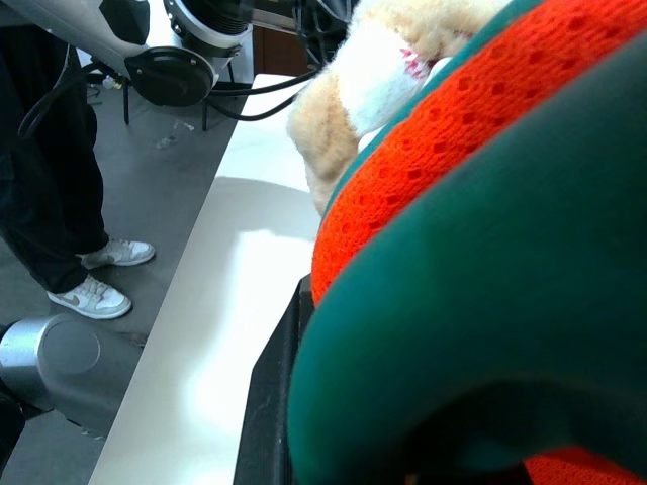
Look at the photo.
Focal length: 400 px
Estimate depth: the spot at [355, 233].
approximately 6.3 cm
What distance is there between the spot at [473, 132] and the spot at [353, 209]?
approximately 2.1 cm
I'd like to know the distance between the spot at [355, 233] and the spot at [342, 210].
approximately 0.4 cm
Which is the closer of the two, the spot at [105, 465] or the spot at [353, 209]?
the spot at [353, 209]
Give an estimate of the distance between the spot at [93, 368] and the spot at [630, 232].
approximately 41.5 cm
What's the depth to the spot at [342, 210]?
approximately 6.4 cm
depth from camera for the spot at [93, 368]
approximately 36.3 cm
